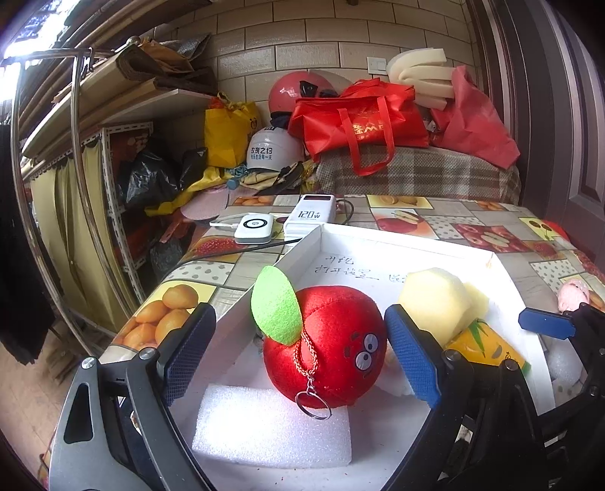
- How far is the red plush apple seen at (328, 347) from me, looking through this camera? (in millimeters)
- I'd estimate 92 mm.
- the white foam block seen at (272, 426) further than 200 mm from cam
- No.
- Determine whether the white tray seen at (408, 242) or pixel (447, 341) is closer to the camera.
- Pixel (447, 341) is closer.
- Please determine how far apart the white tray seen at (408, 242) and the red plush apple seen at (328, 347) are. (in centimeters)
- Best guess: 21.4 cm.
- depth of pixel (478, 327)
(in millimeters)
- It's roughly 139 mm from the lens.
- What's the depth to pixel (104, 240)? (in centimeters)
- It's 67.5 cm away.
